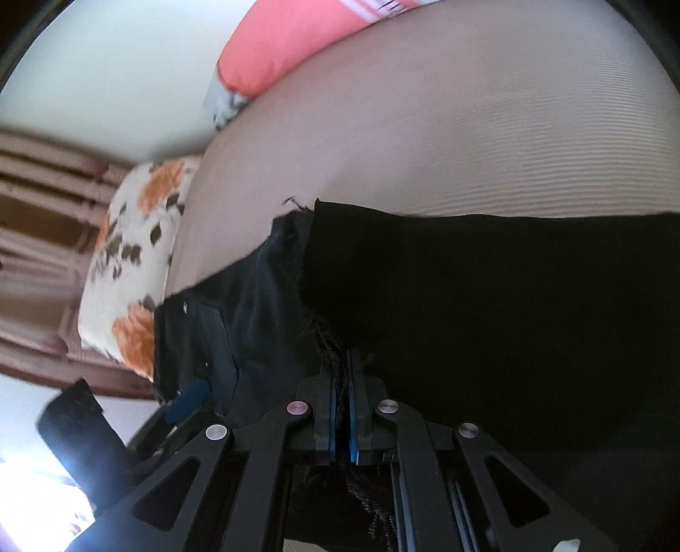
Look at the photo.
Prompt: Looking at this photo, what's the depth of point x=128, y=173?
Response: Roughly 60.9 centimeters.

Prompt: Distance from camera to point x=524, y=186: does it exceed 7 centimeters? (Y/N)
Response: Y

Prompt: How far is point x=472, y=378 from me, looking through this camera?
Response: It's roughly 9.9 centimeters from the lens.

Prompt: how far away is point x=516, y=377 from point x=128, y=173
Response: Around 102.2 centimeters, point to point.

